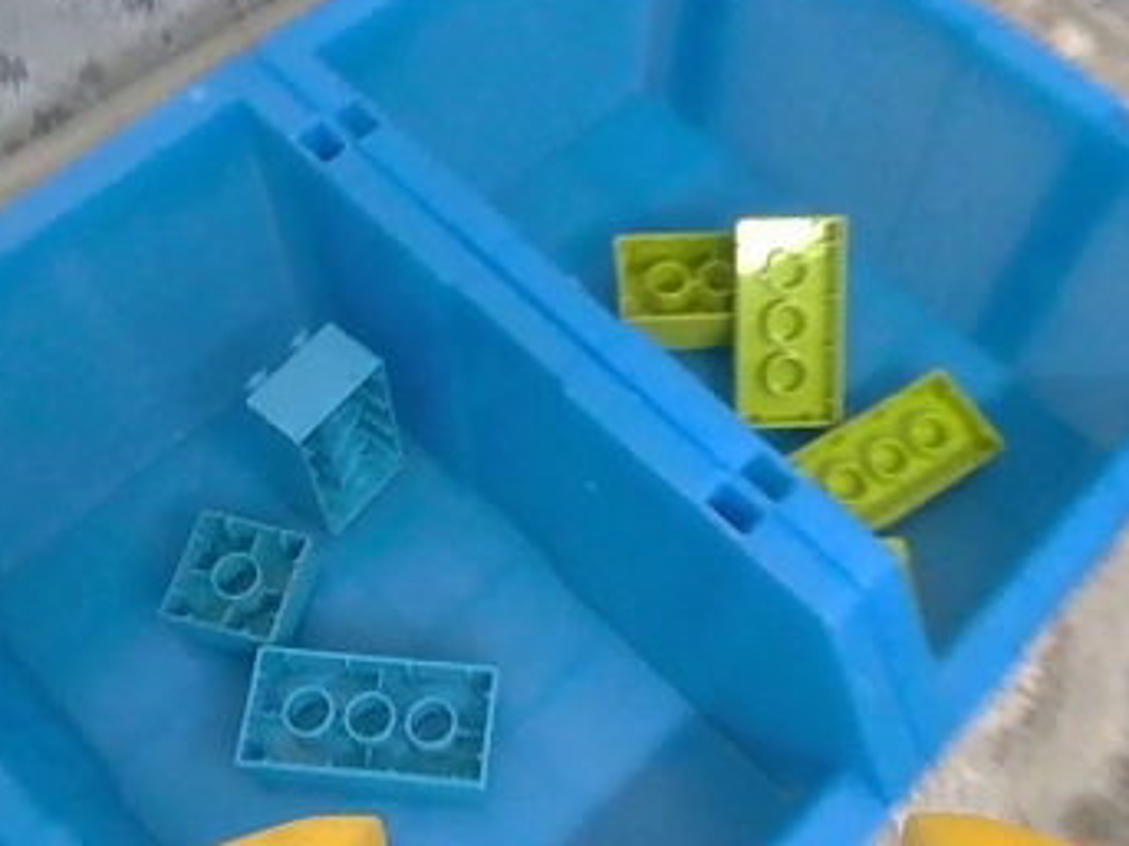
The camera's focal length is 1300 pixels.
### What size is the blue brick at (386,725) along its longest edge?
63 millimeters.

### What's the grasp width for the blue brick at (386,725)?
34 millimeters.

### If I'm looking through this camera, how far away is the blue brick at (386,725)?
333 millimeters.

